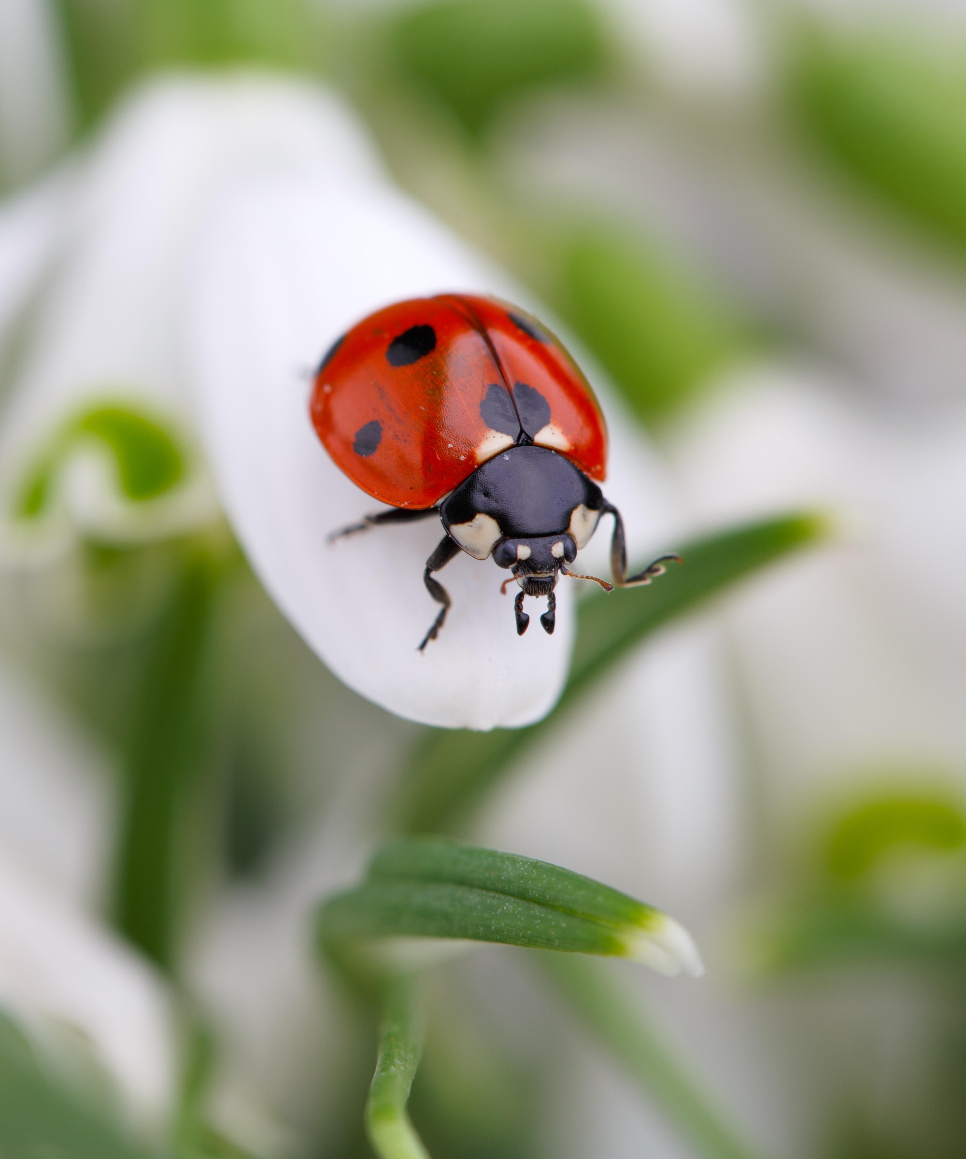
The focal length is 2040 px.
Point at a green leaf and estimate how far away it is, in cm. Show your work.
Location: (594, 657)
Opposite edges: (395, 814), (813, 515)
Span in the image = √((813 − 395)² + (814 − 515)²) = 514 px
Physical span ≈ 1.1 cm
Distance = focal length × physical span ÷ span in the image = 2040 × 1.1 ÷ 514 = 4.4 cm
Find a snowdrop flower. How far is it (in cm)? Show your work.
Location: (296, 486)
Opposite edges: (254, 180), (472, 727)
Span in the image = √((472 − 254)² + (727 − 180)²) = 589 px
Physical span ≈ 1.2 cm
Distance = focal length × physical span ÷ span in the image = 2040 × 1.2 ÷ 589 = 4.2 cm
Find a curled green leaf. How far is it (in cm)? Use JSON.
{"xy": [501, 908], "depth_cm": 3.6}
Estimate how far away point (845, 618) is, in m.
0.06
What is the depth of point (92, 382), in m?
0.05
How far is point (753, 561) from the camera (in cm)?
4.2
